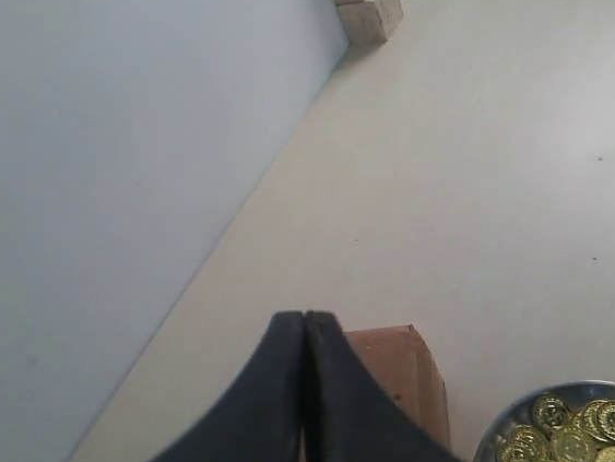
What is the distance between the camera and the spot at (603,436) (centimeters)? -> 44.5 centimeters.
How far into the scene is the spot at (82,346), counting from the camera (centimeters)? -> 65.7 centimeters.
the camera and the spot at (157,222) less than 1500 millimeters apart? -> Yep.
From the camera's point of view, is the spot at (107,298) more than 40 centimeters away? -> Yep.
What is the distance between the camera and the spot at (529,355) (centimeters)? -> 51.8 centimeters.
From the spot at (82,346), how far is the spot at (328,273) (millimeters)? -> 310 millimeters.
